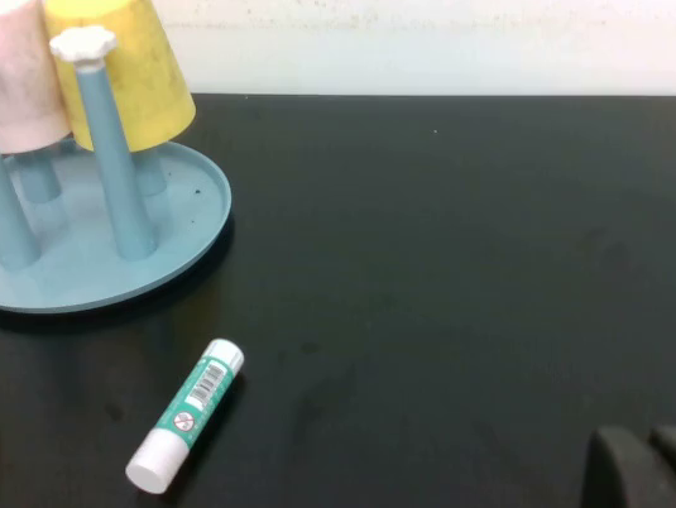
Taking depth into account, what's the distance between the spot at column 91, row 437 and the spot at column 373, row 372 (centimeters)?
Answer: approximately 14.1 cm
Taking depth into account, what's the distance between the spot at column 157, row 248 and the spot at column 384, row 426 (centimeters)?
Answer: approximately 18.5 cm
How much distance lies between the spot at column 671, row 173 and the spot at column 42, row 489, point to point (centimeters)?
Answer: approximately 43.9 cm
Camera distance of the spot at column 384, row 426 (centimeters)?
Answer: approximately 36.6 cm
